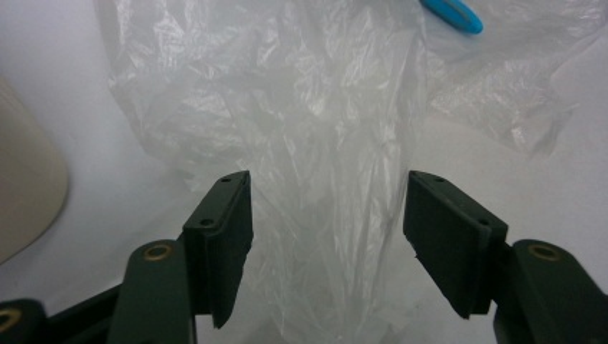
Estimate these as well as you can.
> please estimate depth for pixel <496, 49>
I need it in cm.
The camera is 19.7 centimetres from pixel <496, 49>.
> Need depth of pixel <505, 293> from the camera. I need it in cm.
It's 6.5 centimetres away.
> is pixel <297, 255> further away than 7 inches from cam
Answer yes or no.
no
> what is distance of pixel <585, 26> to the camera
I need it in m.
0.213 metres from the camera.
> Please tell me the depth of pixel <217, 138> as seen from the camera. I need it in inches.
Around 6.1 inches.
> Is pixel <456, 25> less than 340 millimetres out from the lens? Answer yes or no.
yes
